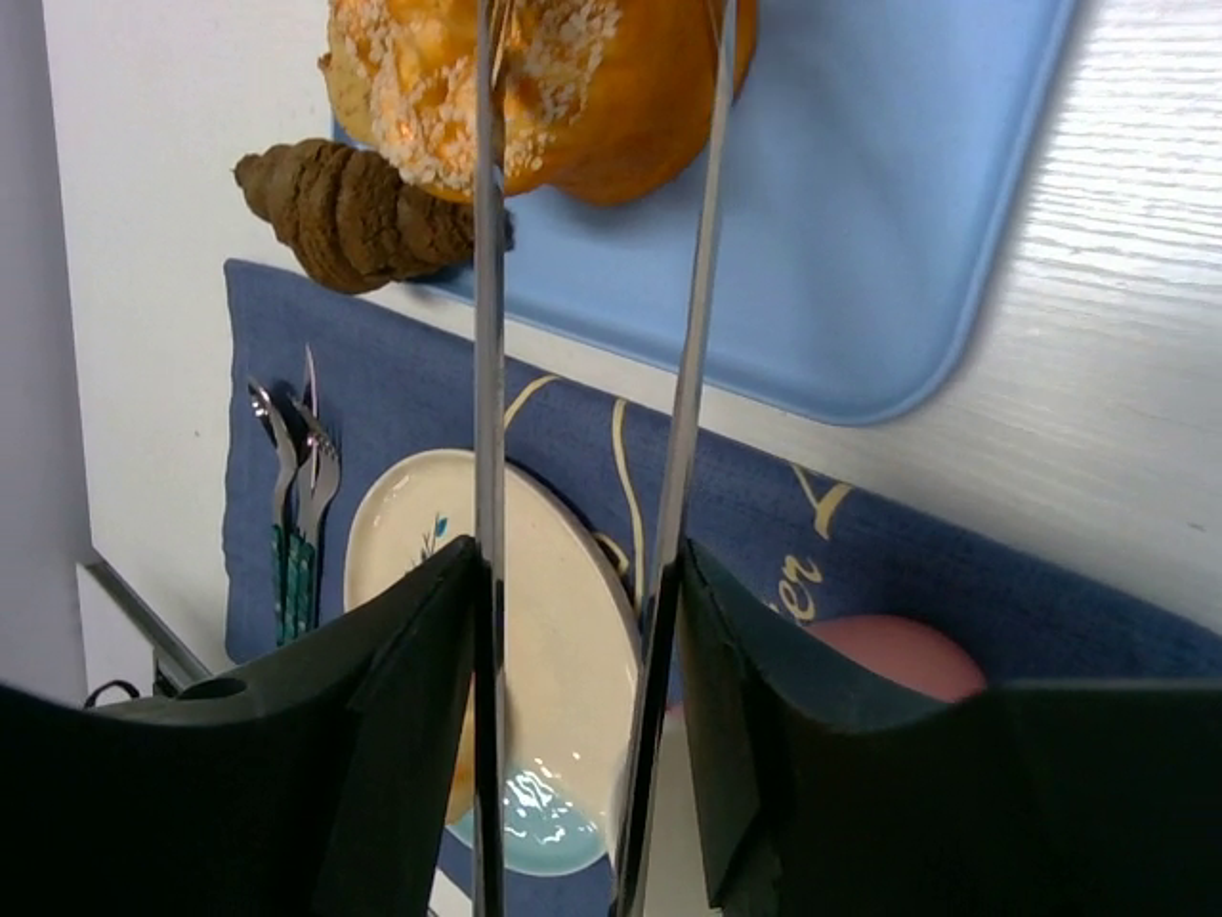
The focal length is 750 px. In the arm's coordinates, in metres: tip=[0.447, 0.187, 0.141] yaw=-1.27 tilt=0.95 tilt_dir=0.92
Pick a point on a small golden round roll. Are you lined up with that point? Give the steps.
Small golden round roll: pixel (608, 77)
Where the gripper would land if lowered straight down: (825, 475)
Gap right in the picture ≈ -0.039 m
Gap up in the picture ≈ 0.111 m
Picture right, in the arm's axes = (cos(yaw), sin(yaw)) = (cos(-1.27), sin(-1.27)) = (0.296, -0.955)
Picture up, in the arm's axes = (-sin(yaw), cos(yaw)) = (0.955, 0.296)
Move = gap right × picture right + gap up × picture up = -0.039 × (0.296, -0.955) + 0.111 × (0.955, 0.296) = (0.094, 0.070) m
Target = tip + move = (0.447, 0.187) + (0.094, 0.070) = (0.541, 0.257) m
Length of the move = √(0.094² + 0.070²) = 0.117 m
Lined up (within 0.02 m)? 0.117 ≥ 0.02, so no
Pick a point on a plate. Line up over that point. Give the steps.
Plate: pixel (569, 650)
Where the gripper would land if lowered straight down: (825, 475)
Gap right in the picture ≈ -0.111 m
Gap up in the picture ≈ -0.089 m
Picture right, in the arm's axes = (cos(yaw), sin(yaw)) = (cos(-1.27), sin(-1.27)) = (0.296, -0.955)
Picture up, in the arm's axes = (-sin(yaw), cos(yaw)) = (0.955, 0.296)
Move = gap right × picture right + gap up × picture up = -0.111 × (0.296, -0.955) + (-0.089) × (0.955, 0.296) = (-0.118, 0.080) m
Target = tip + move = (0.447, 0.187) + (-0.118, 0.080) = (0.329, 0.267) m
Length of the move = √((-0.118)² + 0.080²) = 0.143 m
Lined up already (within 0.02 m)? 0.143 ≥ 0.02, so no
